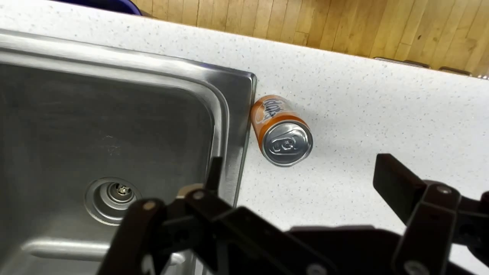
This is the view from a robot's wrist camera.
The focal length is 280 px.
Question: To reach where the silver lid sits, must the round drain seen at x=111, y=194 move closer to the camera or farther from the camera?
Answer: closer

Question: in the frame, does the round drain sit left or right of the silver lid?
Answer: left

Question: Which way, up or down in the image, would the silver lid have to slide to end up at the round drain?
Answer: down

